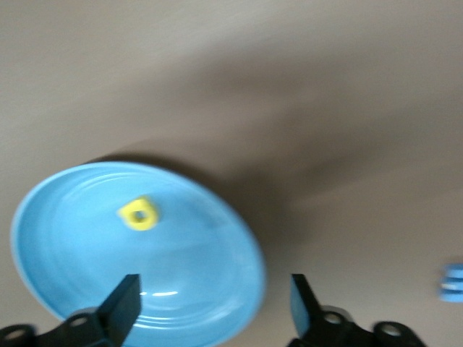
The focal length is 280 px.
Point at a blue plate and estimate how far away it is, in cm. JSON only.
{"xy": [73, 253], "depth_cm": 23.8}
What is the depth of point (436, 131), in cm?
18.5
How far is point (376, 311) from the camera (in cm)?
25.5
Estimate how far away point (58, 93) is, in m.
0.19
